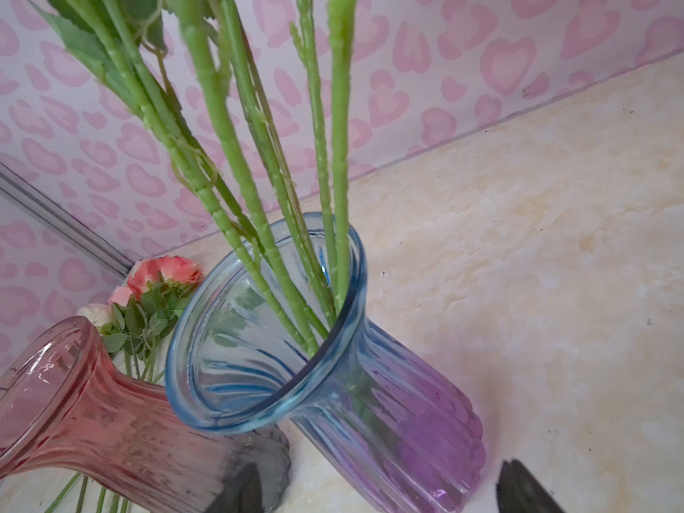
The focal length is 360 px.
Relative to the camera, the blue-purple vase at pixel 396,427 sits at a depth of 7.4 inches.
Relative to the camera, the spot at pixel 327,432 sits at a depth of 7.0 inches.
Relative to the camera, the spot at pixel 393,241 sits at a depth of 18.6 inches.
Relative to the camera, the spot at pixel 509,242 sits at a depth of 14.8 inches.
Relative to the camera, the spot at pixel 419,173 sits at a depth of 21.1 inches.
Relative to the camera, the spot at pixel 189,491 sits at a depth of 11.0 inches.
